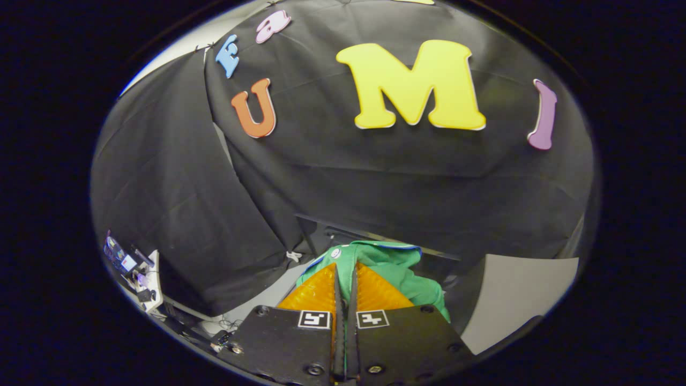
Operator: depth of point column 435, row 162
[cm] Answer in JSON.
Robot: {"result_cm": 47.0}
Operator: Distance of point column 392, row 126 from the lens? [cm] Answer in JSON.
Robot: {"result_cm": 45.3}
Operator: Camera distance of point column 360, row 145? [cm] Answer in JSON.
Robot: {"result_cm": 54.0}
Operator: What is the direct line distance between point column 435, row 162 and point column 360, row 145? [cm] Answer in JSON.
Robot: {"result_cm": 24.9}
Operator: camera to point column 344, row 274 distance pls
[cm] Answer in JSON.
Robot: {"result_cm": 11.7}
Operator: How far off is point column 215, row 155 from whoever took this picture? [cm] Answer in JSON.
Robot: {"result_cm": 70.4}
